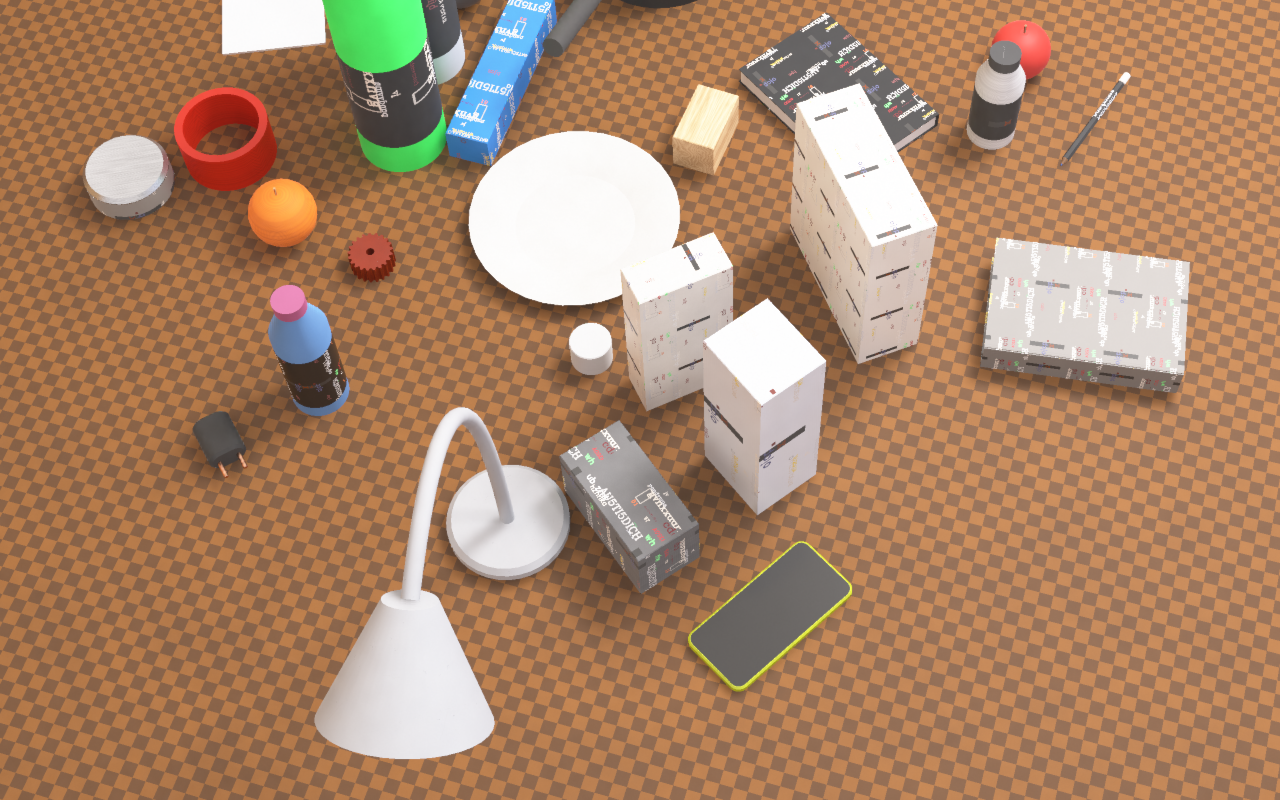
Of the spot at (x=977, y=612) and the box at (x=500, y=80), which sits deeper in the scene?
the box at (x=500, y=80)
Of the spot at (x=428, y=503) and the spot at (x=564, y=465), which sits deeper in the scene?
the spot at (x=564, y=465)
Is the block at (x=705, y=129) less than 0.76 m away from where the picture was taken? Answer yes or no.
no
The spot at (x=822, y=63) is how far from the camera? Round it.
1.9 m
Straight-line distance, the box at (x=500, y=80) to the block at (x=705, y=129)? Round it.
0.2 m
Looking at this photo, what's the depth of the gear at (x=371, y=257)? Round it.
1.9 m
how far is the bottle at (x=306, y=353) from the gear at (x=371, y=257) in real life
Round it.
0.2 m
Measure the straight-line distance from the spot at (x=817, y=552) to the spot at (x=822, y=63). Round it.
0.5 m
